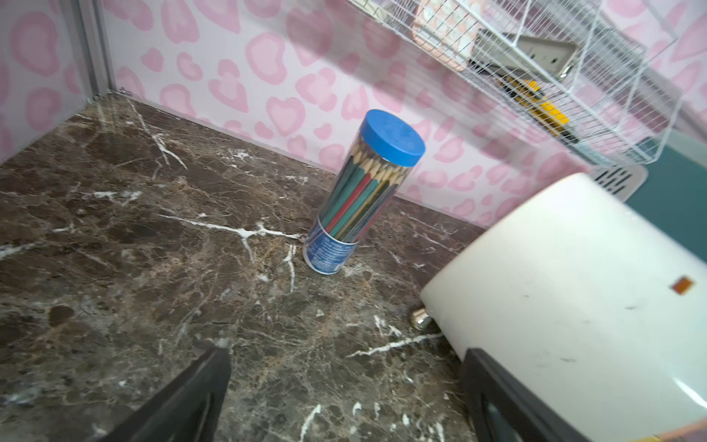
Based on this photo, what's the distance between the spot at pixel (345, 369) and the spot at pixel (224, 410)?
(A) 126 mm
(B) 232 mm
A
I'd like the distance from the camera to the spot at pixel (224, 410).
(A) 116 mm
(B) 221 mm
B
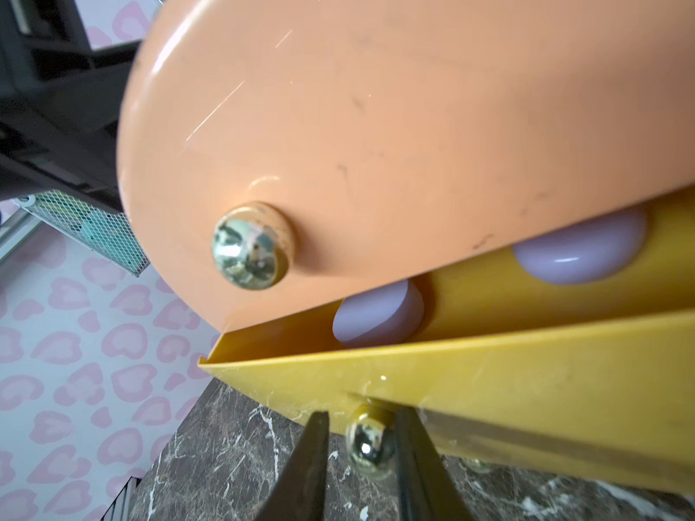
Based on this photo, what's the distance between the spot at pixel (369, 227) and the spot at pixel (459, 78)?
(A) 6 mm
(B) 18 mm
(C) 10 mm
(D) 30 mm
D
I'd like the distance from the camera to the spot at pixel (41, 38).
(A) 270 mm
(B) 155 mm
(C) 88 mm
C
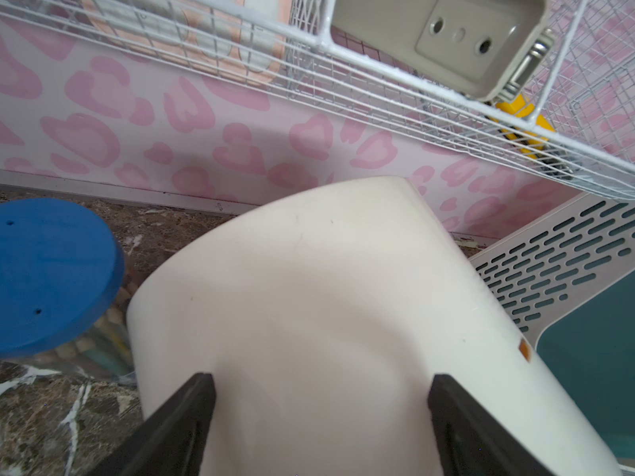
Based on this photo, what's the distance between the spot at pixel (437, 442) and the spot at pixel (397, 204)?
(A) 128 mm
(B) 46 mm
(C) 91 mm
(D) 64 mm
C
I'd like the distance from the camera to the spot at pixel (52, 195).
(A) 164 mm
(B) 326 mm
B
